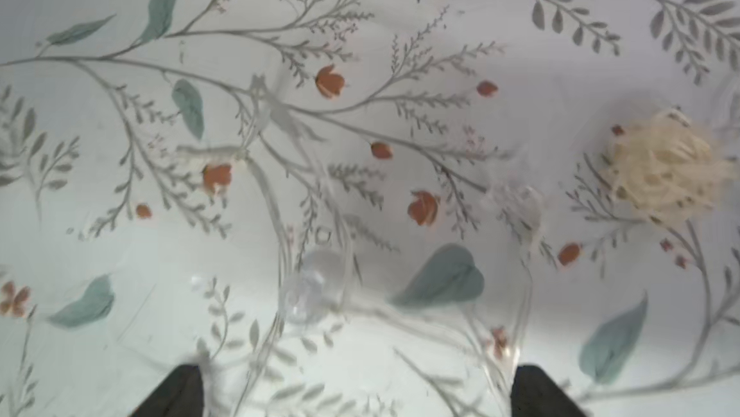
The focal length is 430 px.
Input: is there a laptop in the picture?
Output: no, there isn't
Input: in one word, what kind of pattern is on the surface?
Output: floral
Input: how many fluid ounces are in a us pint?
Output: there are 16 fluid ounces in a us pint.
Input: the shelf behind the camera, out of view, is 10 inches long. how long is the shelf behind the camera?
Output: 10 inches
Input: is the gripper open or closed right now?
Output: it's open
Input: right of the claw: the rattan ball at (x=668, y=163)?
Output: Yes.
